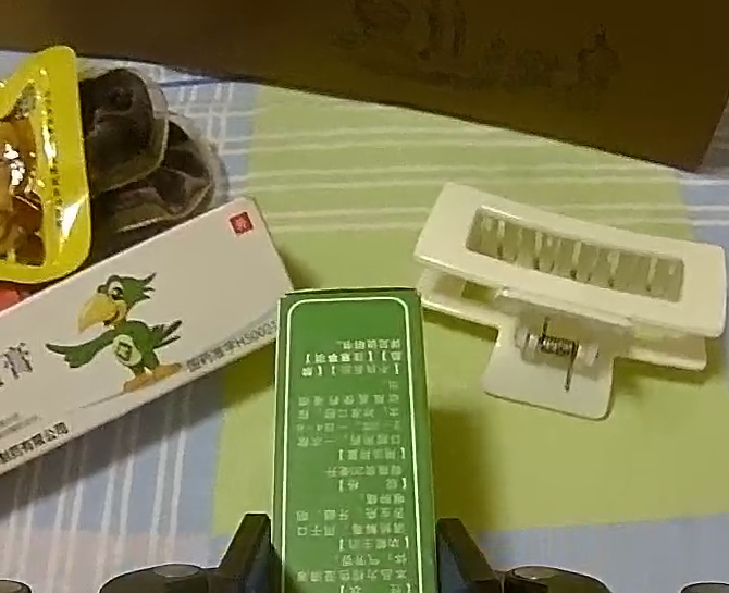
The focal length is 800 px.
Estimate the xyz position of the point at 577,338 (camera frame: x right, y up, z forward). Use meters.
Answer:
(0.056, -0.011, 0.210)

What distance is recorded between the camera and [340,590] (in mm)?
121

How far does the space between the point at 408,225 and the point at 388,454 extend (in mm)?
135

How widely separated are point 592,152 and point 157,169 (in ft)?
0.479

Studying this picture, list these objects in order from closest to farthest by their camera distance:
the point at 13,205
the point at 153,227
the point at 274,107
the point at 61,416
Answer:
the point at 61,416 → the point at 13,205 → the point at 153,227 → the point at 274,107

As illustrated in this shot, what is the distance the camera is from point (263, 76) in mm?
293

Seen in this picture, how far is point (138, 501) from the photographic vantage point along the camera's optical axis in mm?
213

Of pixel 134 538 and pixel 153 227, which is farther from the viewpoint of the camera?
pixel 153 227

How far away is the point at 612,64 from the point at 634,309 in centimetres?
8.2

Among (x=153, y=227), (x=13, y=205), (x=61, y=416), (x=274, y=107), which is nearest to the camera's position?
(x=61, y=416)

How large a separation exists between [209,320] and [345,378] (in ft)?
0.262

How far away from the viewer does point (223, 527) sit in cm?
20.8

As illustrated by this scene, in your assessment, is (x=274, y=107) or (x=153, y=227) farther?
(x=274, y=107)

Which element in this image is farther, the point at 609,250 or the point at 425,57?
the point at 425,57

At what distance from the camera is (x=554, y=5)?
22.7cm

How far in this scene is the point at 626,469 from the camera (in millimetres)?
210

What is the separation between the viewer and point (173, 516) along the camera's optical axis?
0.210 meters

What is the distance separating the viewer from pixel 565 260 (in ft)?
0.717

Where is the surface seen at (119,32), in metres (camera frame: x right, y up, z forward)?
(-0.094, 0.103, 0.294)

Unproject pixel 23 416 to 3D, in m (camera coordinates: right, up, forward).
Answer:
(-0.089, -0.031, 0.199)

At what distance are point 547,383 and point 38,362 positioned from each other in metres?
0.136

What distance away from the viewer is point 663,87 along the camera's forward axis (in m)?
0.238

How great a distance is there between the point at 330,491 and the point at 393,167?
0.162 meters
